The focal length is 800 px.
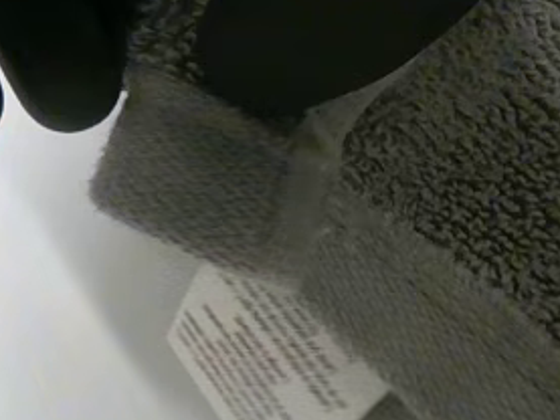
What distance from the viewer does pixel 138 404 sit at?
18.1cm

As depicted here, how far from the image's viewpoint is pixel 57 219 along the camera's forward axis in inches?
8.98

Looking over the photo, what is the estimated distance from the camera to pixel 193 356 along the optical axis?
17.8 cm

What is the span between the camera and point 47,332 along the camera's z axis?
207 mm

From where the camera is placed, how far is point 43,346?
206 mm

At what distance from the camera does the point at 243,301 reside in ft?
0.573
